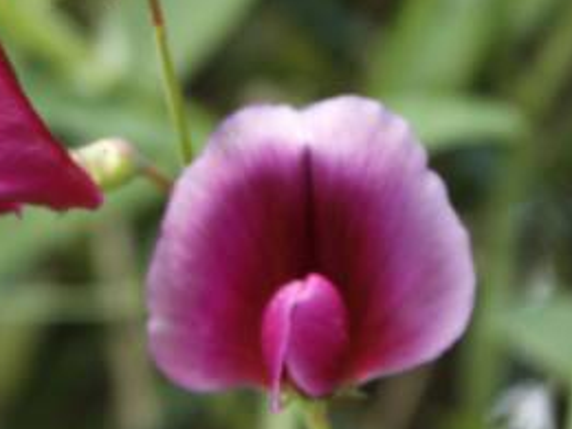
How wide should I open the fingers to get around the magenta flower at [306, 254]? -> approximately 25 mm
